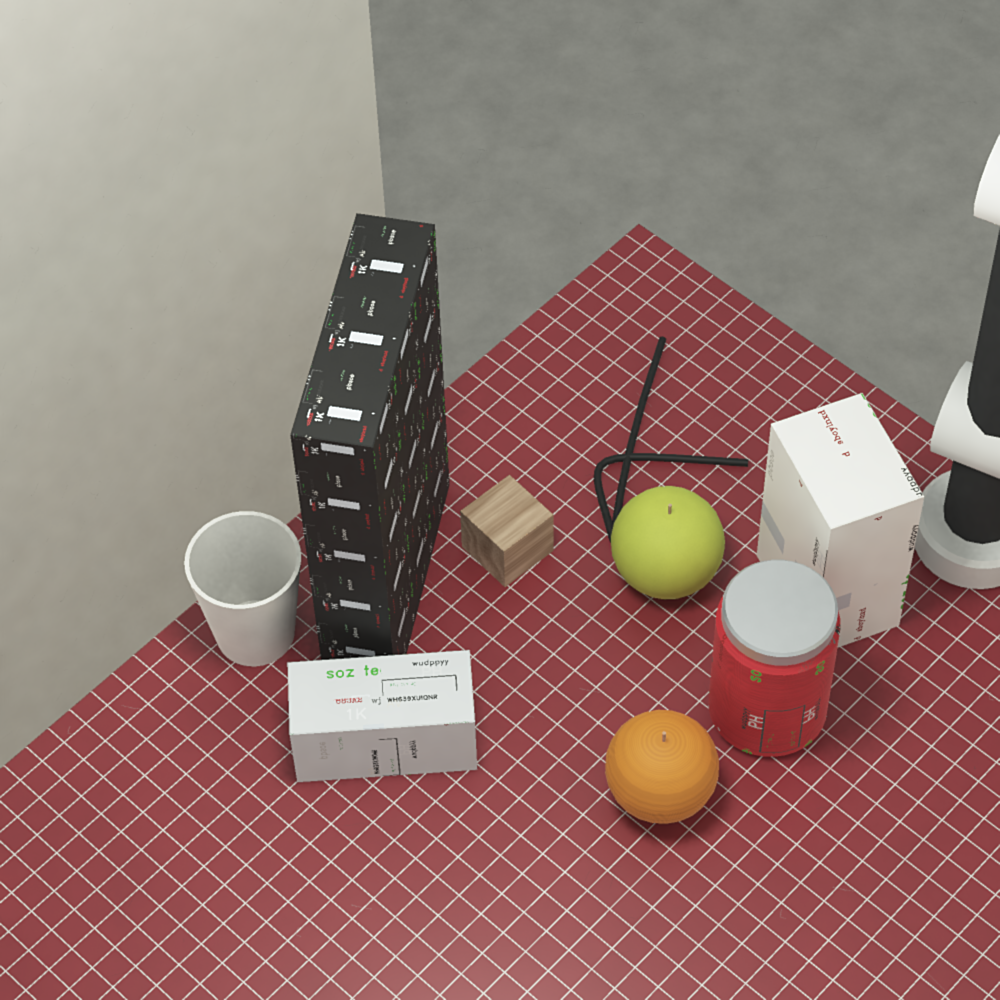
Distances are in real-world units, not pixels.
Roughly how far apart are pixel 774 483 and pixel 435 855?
1.159ft

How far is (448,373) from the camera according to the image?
329.9 cm

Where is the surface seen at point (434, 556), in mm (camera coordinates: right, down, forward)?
(-49, 42, 2022)

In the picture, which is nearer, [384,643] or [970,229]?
[384,643]

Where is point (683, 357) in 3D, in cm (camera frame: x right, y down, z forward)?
(14.4, -11.1, 212.4)

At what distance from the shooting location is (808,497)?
1854 mm

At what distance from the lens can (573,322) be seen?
2.145m

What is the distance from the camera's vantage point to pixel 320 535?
180.1 cm

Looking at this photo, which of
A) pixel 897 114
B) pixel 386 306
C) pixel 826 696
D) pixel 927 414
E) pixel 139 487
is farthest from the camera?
pixel 897 114

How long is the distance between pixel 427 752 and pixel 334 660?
3.59 inches

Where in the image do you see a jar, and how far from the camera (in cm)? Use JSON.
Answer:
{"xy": [773, 658], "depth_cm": 181.2}

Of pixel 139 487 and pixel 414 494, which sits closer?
pixel 414 494

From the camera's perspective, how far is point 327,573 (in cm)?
183.8

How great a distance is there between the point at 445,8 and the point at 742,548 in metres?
1.790

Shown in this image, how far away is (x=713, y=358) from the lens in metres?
2.123

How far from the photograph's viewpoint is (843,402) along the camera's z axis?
188.9 cm

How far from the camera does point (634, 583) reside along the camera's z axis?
6.445ft

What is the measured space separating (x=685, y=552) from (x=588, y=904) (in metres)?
0.263
